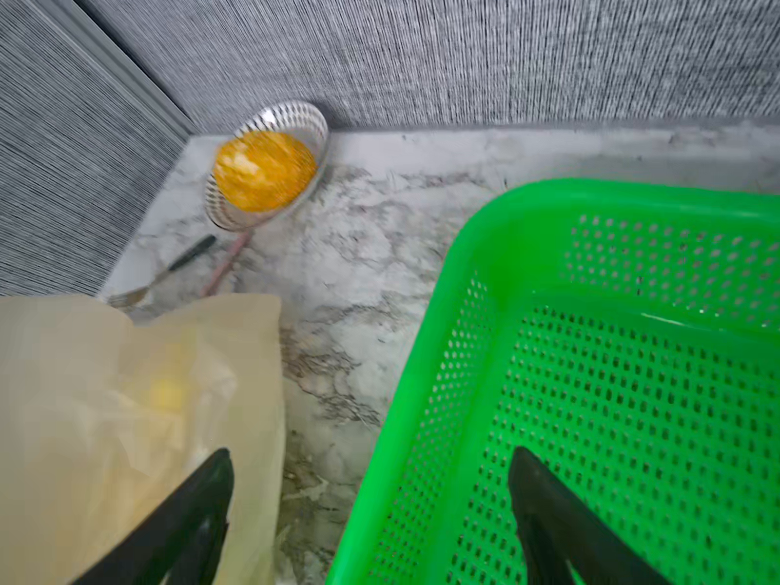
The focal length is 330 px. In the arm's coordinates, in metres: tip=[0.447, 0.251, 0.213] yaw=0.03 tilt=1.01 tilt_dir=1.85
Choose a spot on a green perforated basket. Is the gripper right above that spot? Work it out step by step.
Green perforated basket: pixel (635, 332)
Going straight down, the gripper lands at: (462, 476)
Gap right in the image ≈ 0.137 m
Gap up in the image ≈ 0.089 m
Image right, in the arm's axes = (cos(yaw), sin(yaw)) = (cos(0.03), sin(0.03)) = (1.000, 0.030)
Image up, in the arm's axes = (-sin(yaw), cos(yaw)) = (-0.030, 1.000)
Move = gap right × image right + gap up × image up = 0.137 × (1.000, 0.030) + 0.089 × (-0.030, 1.000) = (0.134, 0.093) m
Target = tip + move = (0.447, 0.251) + (0.134, 0.093) = (0.581, 0.344) m
Distance to move = √(0.134² + 0.093²) = 0.163 m
Lined up (within 0.02 m)? 0.163 ≥ 0.02, so no
